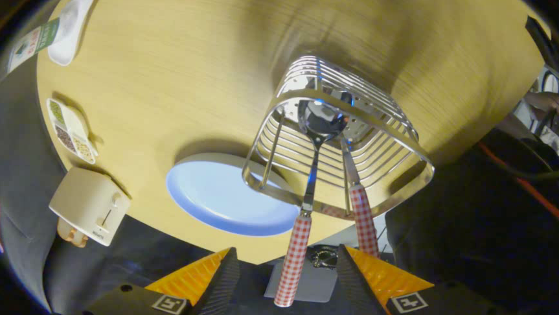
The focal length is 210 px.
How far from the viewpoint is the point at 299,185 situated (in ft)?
0.878

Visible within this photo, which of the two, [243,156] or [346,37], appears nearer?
[346,37]

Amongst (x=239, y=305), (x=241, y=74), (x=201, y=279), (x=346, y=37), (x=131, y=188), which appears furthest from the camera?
(x=239, y=305)

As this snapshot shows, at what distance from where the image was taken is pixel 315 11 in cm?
12.6

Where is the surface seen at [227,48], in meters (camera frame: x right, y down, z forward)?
(-0.048, -0.110, 0.161)

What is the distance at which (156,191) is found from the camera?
37.0cm

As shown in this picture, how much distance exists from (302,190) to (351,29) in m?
0.219

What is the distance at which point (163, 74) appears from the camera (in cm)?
18.7

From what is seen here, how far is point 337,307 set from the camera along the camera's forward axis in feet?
3.590

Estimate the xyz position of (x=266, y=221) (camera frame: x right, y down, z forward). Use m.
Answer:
(-0.023, 0.125, 0.346)

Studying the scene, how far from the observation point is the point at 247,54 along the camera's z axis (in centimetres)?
16.3

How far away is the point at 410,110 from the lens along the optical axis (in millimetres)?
172

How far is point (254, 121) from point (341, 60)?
0.361 feet

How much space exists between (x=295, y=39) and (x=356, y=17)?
0.055m

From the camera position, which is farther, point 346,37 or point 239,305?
point 239,305

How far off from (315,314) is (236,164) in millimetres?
1444

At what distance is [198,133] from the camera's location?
241mm
